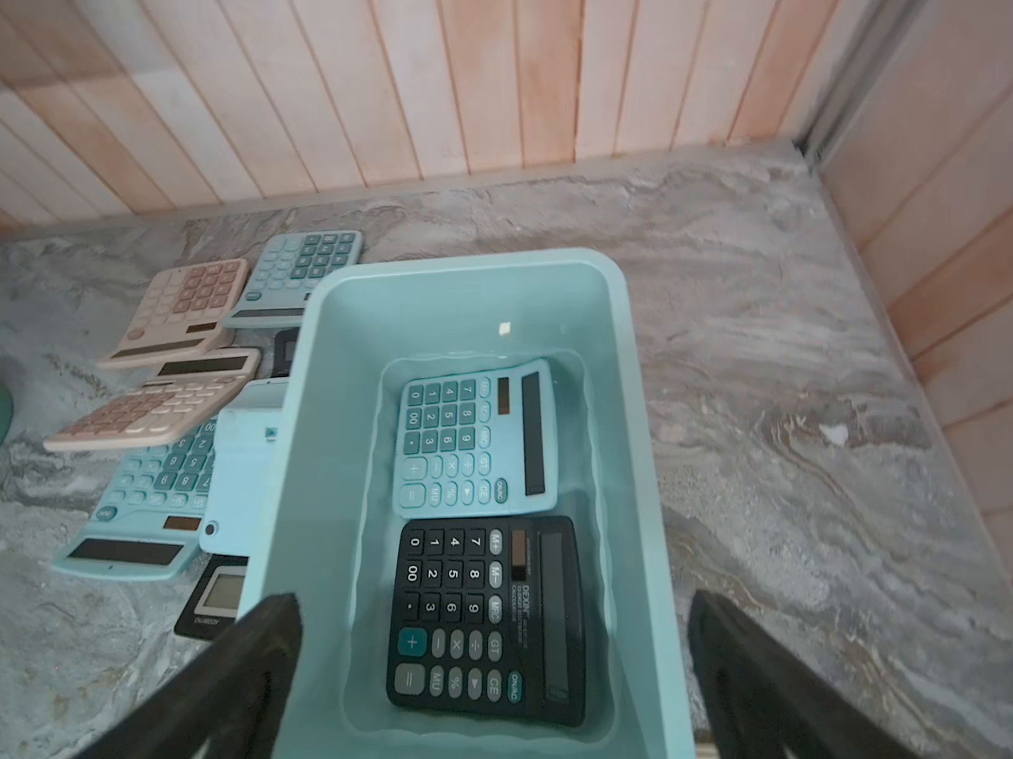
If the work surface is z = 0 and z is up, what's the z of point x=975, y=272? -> It's 42 mm up.
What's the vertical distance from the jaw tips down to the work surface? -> I'd estimate 267 mm.
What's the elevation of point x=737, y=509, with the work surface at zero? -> Its height is 0 mm.
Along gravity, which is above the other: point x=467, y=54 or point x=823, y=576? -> It's point x=467, y=54.
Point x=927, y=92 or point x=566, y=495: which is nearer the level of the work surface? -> It's point x=566, y=495.
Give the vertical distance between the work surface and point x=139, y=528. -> It's 27 mm up.
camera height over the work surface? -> It's 374 mm up.
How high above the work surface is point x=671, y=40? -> Its height is 112 mm.
